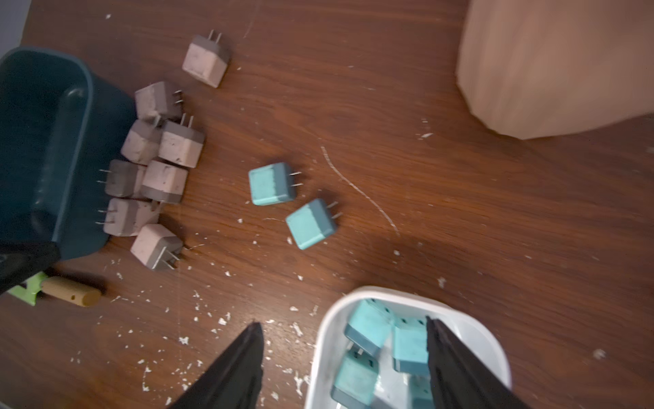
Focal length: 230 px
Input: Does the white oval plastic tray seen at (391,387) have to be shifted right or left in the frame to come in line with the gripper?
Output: left
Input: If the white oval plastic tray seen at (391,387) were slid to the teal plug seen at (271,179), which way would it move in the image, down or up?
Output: up
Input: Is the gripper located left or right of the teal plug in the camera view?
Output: right
